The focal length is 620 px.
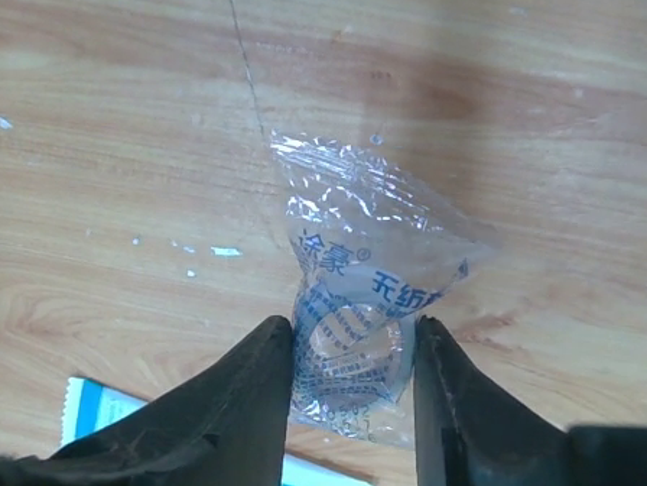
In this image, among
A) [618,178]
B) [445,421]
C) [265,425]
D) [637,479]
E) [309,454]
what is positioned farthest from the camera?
[309,454]

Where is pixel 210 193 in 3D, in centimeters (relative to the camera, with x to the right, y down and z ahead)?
(-3.1, -1.3, 17.2)

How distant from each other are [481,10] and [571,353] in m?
0.094

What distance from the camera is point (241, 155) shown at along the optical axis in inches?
6.56

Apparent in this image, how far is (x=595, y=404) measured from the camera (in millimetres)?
171

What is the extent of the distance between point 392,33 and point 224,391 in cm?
9.4

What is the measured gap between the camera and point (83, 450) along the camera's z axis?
0.240ft

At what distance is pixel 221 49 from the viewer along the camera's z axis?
0.518 feet

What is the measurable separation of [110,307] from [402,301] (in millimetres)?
91

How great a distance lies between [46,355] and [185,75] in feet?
0.342

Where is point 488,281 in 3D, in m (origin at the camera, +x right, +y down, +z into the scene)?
(0.045, 0.010, 0.165)

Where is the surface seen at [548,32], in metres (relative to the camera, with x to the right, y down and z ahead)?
(0.052, -0.049, 0.140)

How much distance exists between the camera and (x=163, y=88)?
0.165m

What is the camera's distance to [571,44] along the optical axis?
0.140 m

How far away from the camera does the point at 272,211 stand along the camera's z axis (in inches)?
6.72

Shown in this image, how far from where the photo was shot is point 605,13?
136 mm

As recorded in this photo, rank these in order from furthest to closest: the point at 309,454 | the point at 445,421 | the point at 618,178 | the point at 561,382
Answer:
1. the point at 309,454
2. the point at 561,382
3. the point at 618,178
4. the point at 445,421

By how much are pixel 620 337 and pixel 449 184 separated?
0.209 ft

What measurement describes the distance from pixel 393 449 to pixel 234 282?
0.235 ft

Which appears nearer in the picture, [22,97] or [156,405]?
[156,405]

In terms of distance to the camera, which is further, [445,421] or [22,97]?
[22,97]

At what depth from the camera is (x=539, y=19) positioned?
140 mm

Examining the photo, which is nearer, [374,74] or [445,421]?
[445,421]
